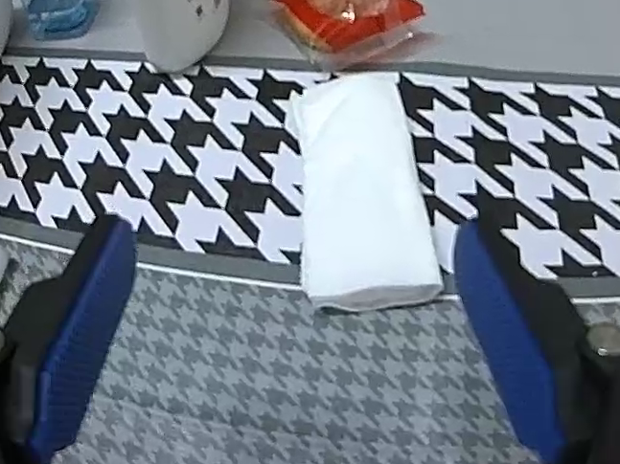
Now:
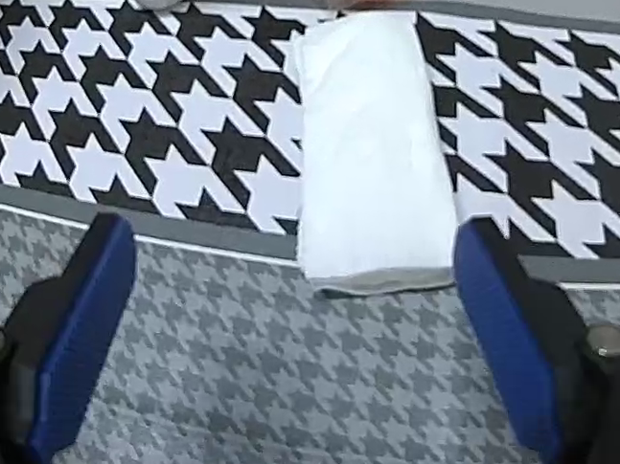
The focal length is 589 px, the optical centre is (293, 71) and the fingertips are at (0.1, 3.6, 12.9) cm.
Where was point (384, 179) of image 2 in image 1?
[372, 215]
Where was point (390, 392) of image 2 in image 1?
[381, 390]
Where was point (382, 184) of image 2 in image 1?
[371, 219]
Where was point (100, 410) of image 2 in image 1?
[135, 413]
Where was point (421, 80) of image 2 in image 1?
[403, 132]
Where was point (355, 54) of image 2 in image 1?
[346, 110]
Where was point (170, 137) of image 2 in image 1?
[188, 184]
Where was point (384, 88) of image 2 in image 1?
[372, 139]
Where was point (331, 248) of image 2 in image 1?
[329, 274]
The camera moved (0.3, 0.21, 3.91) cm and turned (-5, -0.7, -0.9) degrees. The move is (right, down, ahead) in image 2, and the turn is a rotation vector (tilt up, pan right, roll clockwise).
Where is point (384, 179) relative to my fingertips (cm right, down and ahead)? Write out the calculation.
In image 1: (372, 215)
Lens distortion: too large to triangulate
Estimated depth ≈ 18.3 cm
Right of the camera = (x - centre x) × depth / focal length = (384 - 293) × 18.3 / 589 = 2.8 cm
Down from the camera = (y - centre y) × depth / focal length = (179 - 71) × 18.3 / 589 = 3.4 cm
Offset = (right, down, depth) - fingertips = (2.8, 3.4, 18.3) - (0.1, 3.6, 12.9) = (2.7, -0.2, 5.4) cm
If I closed now, would that point be between the fingertips? no
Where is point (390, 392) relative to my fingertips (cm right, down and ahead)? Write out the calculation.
In image 1: (381, 390)
Lens distortion: too large to triangulate
Estimated depth ≈ 15.1 cm
Right of the camera ≈ 2.8 cm
Down from the camera ≈ 9.3 cm
Offset = (right, down, depth) - fingertips = (2.8, 9.3, 15.1) - (0.1, 3.6, 12.9) = (2.7, 5.7, 2.2) cm
If I closed now, would that point be between the fingertips? no
